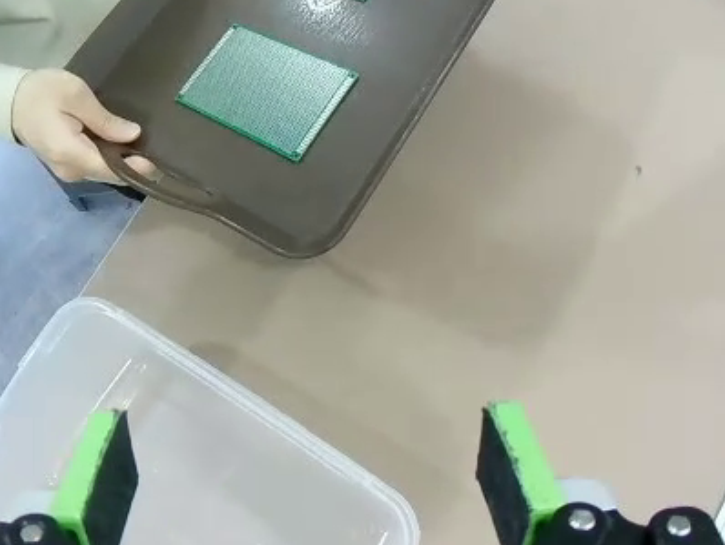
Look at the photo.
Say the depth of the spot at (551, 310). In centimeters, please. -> About 53.4 cm.
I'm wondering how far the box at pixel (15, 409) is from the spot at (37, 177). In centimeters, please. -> About 142.4 cm.
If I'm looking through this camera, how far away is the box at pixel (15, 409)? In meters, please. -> About 0.476 m.
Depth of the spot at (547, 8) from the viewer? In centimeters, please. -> About 63.1 cm.
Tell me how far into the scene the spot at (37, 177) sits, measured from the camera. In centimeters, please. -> About 169.2 cm.
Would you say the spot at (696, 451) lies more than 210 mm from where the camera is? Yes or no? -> Yes.
